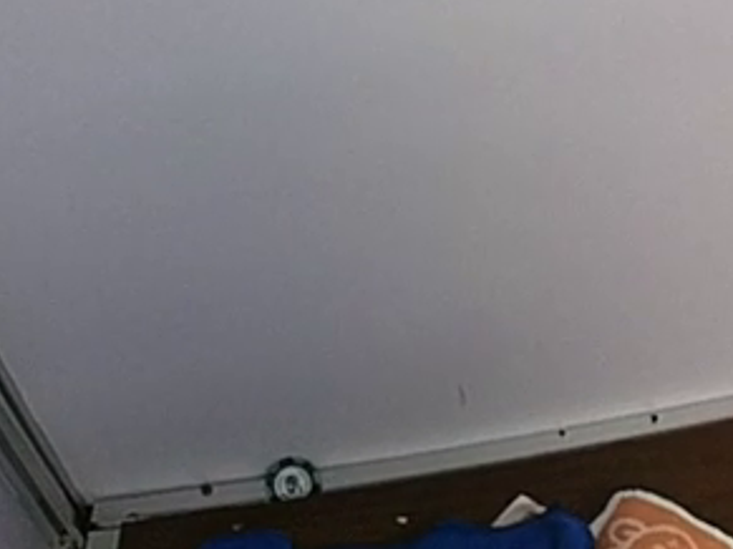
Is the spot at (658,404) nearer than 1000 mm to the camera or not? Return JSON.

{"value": true}

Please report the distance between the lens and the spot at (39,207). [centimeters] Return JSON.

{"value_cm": 47.1}

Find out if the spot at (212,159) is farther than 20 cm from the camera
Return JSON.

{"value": true}

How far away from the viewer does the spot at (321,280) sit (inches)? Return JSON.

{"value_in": 20.1}

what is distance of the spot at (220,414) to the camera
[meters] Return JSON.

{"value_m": 0.570}

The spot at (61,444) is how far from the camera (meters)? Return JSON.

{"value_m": 0.581}

